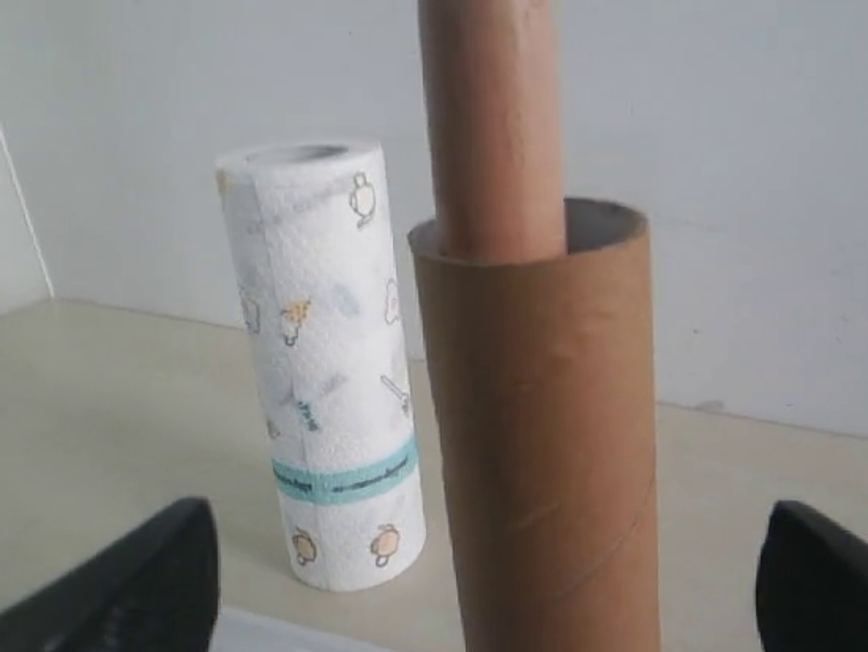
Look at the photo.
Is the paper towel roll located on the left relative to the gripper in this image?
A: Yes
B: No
A
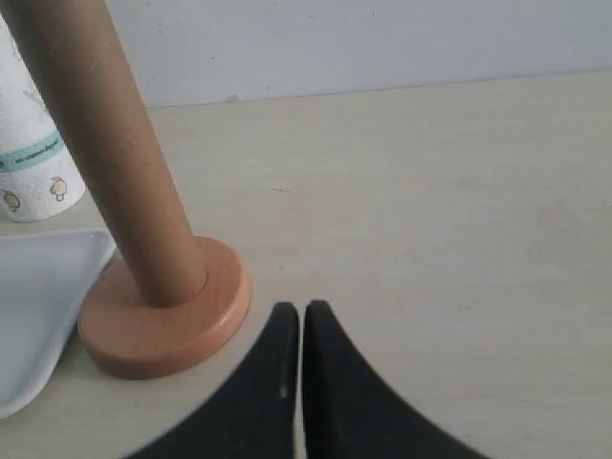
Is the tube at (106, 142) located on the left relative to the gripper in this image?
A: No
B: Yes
B
